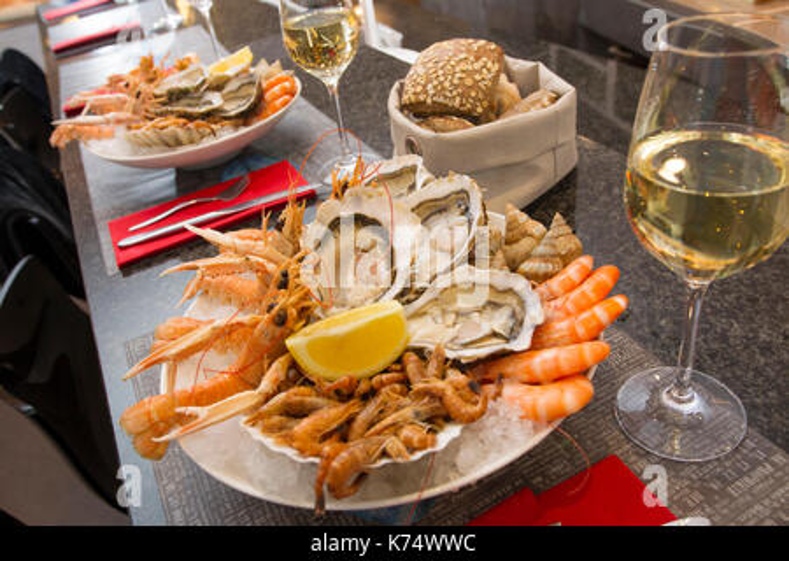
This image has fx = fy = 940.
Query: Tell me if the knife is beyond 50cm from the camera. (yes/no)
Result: yes
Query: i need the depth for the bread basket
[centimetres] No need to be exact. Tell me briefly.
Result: Estimated at 84cm.
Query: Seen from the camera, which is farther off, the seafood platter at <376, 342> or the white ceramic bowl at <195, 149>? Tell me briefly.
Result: Probably the white ceramic bowl.
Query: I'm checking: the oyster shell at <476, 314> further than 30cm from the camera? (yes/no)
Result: yes
